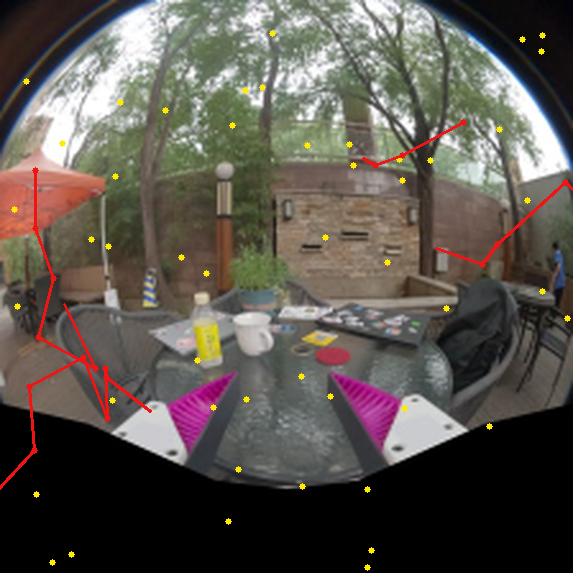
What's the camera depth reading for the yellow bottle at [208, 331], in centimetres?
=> 47 centimeters.
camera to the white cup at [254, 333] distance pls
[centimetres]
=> 54 centimeters.
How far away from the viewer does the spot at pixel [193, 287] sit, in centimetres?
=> 311 centimeters.
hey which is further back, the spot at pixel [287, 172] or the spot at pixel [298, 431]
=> The spot at pixel [287, 172].
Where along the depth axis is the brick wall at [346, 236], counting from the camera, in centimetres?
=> 358 centimeters.
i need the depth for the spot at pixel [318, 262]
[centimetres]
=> 368 centimeters.
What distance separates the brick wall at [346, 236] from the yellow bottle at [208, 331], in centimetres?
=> 344 centimeters.
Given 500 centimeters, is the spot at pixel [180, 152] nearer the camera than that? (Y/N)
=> Y.
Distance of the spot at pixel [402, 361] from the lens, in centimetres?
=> 48 centimeters.
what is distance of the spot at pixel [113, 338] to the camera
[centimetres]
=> 81 centimeters.
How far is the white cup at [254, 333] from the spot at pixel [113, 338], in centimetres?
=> 81 centimeters.
